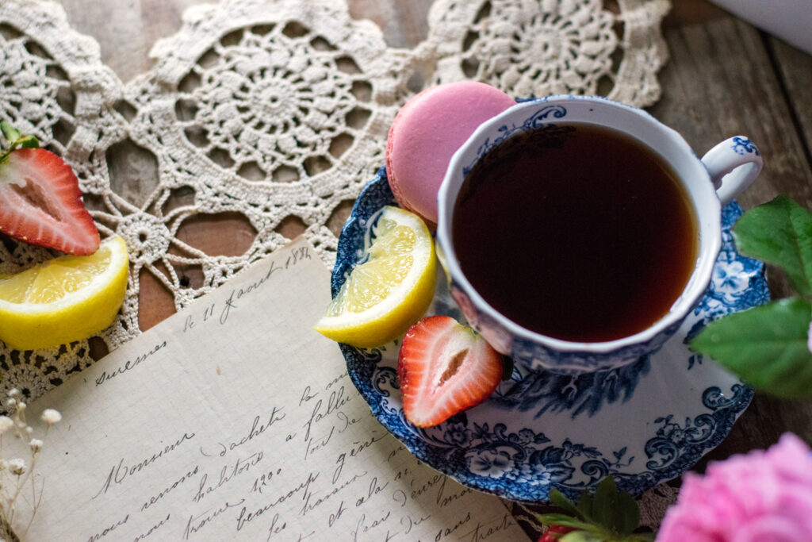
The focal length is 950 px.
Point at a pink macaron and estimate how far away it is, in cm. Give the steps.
Pixel: (435, 138)
Opposite edges: (395, 197), (474, 81)
Apparent size = sqrt((474 - 395)^2 + (197 - 81)^2) = 140 px
Physical size: about 4.9 cm
Distance = focal length * physical size / apparent size = 950 * 4.9 / 140 = 33.2 cm
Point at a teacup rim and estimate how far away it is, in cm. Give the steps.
Pixel: (549, 340)
Opposite edges: (439, 190), (705, 286)
Apparent size = sqrt((705 - 439)^2 + (286 - 190)^2) = 283 px
Physical size: about 8.6 cm
Distance = focal length * physical size / apparent size = 950 * 8.6 / 283 = 28.9 cm
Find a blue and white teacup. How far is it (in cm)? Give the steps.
Pixel: (687, 171)
Opposite edges: (466, 317), (746, 137)
Apparent size = sqrt((746 - 466)^2 + (317 - 137)^2) = 333 px
Physical size: about 10.5 cm
Distance = focal length * physical size / apparent size = 950 * 10.5 / 333 = 30.0 cm
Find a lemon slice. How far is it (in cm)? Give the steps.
Pixel: (384, 282)
Opposite edges: (350, 344), (420, 219)
Apparent size = sqrt((420 - 350)^2 + (344 - 219)^2) = 143 px
Physical size: about 4.9 cm
Distance = focal length * physical size / apparent size = 950 * 4.9 / 143 = 32.6 cm
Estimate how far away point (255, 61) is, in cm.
38.8
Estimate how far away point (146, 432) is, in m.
0.354
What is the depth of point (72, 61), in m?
0.385
